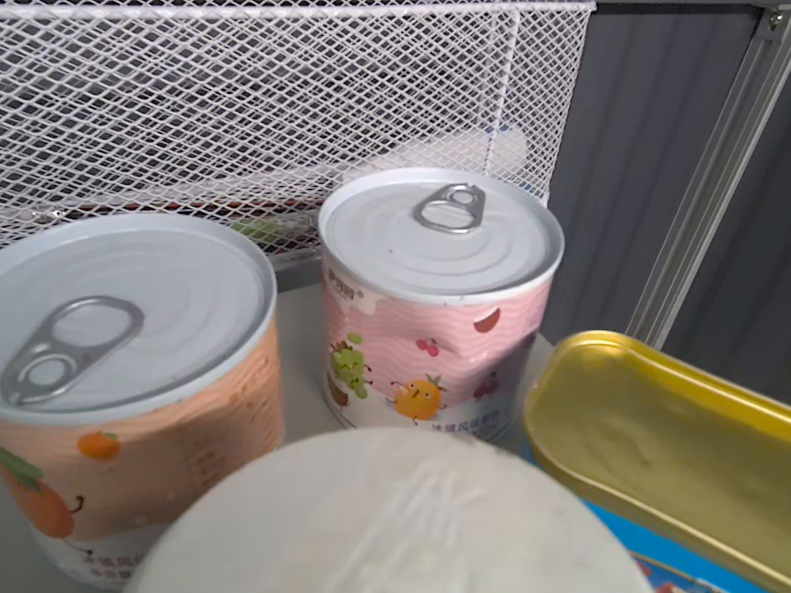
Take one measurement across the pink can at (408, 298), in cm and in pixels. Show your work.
Physical span: about 6.3 cm
Edge pixels: (325, 291), (543, 310)
Apparent span = sqrt((543 - 325)^2 + (310 - 291)^2) = 219 px
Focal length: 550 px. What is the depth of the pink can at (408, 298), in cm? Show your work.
Depth = focal length * physical span / apparent span = 550 * 6.3 / 219 = 15.8 cm
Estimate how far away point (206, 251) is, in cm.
15.1
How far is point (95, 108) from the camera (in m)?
0.192
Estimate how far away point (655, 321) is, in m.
0.753
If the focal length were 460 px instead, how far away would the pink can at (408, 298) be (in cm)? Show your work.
Depth = focal length * physical span / apparent span = 460 * 6.3 / 219 = 13.2 cm
